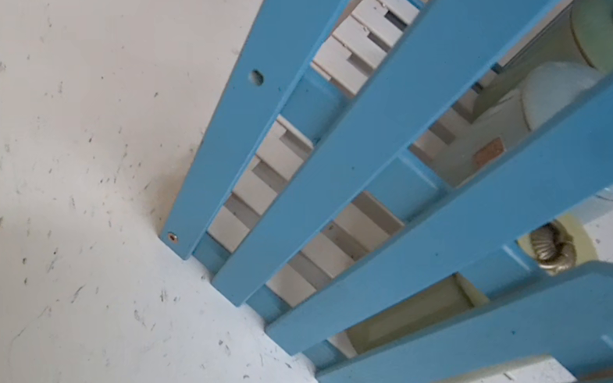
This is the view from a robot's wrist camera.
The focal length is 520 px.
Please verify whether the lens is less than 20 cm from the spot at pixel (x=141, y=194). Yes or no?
No.

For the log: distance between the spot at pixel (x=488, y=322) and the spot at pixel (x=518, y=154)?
About 6.8 cm.

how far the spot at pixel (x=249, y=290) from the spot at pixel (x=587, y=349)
About 14.1 cm.

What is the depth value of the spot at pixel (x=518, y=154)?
About 15.4 cm.

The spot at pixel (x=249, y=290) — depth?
About 26.8 cm.

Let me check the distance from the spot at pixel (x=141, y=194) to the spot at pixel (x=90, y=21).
About 12.3 cm.

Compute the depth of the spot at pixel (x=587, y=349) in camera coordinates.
About 18.7 cm.

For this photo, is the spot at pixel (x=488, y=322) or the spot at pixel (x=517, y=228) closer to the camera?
The spot at pixel (x=517, y=228).

